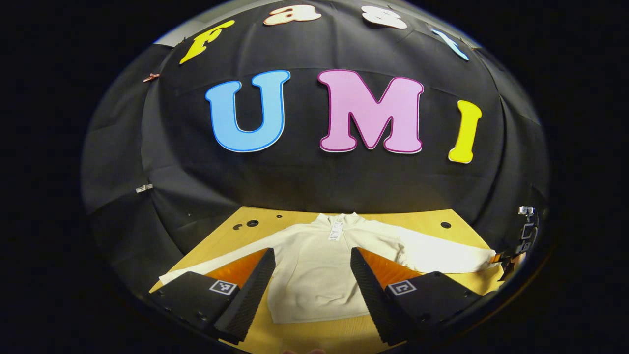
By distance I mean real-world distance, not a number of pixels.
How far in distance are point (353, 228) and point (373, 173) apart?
236 millimetres

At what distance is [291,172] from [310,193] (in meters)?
0.127

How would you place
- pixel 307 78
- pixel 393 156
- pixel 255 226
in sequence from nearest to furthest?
pixel 307 78, pixel 393 156, pixel 255 226

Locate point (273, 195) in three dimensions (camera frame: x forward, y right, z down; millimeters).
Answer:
(647, -170, 69)

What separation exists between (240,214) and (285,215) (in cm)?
21.6

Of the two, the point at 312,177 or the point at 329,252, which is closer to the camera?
the point at 329,252

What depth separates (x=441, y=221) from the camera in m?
0.504

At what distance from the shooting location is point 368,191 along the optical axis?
22.86 inches

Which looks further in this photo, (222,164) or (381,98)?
(222,164)

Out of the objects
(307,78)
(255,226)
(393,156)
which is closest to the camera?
(307,78)

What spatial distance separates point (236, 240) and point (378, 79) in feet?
2.553

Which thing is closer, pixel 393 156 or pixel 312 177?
pixel 393 156

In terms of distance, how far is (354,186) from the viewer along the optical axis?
0.574 m

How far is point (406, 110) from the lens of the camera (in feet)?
1.289

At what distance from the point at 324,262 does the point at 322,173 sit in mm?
337

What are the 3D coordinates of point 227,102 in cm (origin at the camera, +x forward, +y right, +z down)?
(43.4, -31.2, -32.2)

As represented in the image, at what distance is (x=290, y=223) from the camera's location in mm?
600

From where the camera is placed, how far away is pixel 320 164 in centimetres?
53.8

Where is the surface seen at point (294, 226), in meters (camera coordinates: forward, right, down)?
(0.537, -0.070, 0.186)

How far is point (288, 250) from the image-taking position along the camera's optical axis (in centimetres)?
42.2

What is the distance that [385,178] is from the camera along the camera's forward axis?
1.752 ft

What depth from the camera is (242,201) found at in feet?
2.268

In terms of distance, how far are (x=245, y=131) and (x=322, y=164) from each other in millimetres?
305
